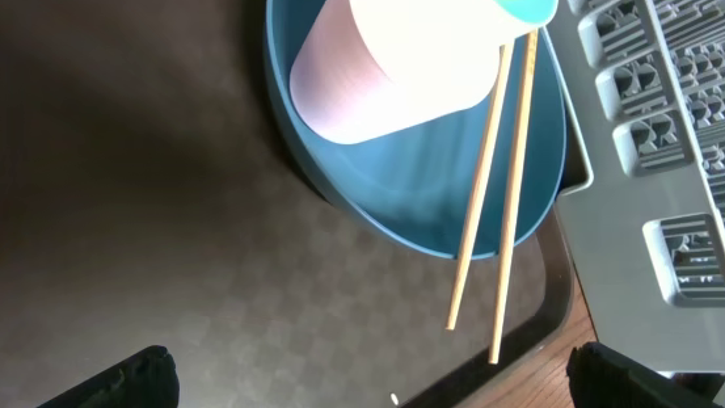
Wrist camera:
Question: the spot at pixel 650,297 vs the spot at pixel 593,369, which is further away
Answer in JSON.
Answer: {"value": "spot at pixel 650,297"}

Question: Who's closer to the camera, the spot at pixel 7,89 or the spot at pixel 719,5? Answer in JSON.
Answer: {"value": "spot at pixel 7,89"}

Question: Tell me if the spot at pixel 33,310 is beyond 8 inches from the camera. Answer in JSON.
Answer: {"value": false}

Question: How far do you reckon the spot at pixel 7,89 is from the spot at pixel 650,297, in inches? Answer in JSON.
Answer: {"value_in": 15.1}

Question: the depth at the spot at pixel 13,298, in inches? Answer in JSON.
Answer: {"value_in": 6.1}

Question: Say the depth of the spot at pixel 665,106. (Unit: inches) Answer in JSON.
Answer: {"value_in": 10.4}

Question: Could you work out the distance between the spot at pixel 13,298 and the spot at pixel 593,369, in inches? Answer in JSON.
Answer: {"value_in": 7.3}

